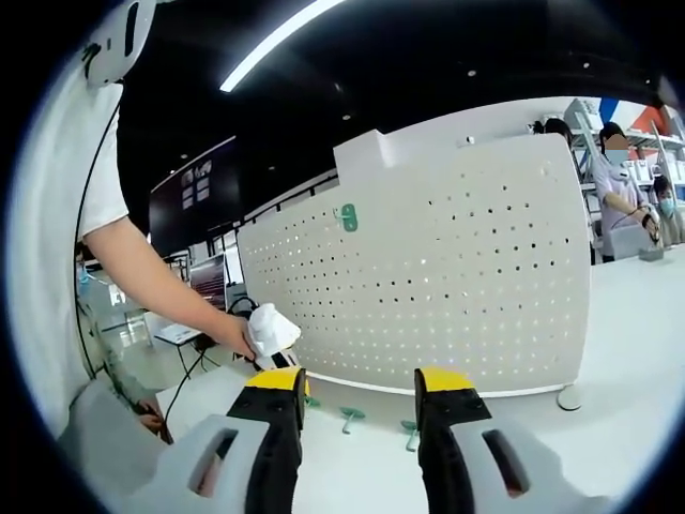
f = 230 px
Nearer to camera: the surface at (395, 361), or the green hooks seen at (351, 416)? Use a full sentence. Comparing the surface at (395, 361) with the green hooks seen at (351, 416), the nearer to the camera is the green hooks seen at (351, 416).
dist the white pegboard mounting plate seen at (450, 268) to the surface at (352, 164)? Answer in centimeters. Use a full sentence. The white pegboard mounting plate seen at (450, 268) and the surface at (352, 164) sit about 295.2 centimeters from each other.
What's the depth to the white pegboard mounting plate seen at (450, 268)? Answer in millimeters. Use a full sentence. The distance from the camera to the white pegboard mounting plate seen at (450, 268) is 285 millimeters.
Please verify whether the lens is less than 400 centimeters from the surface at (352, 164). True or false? true
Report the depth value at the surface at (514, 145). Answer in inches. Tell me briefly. The depth of the surface at (514, 145) is 8.2 inches.
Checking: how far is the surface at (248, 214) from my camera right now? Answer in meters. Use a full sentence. Looking through the camera, the surface at (248, 214) is about 4.913 meters away.
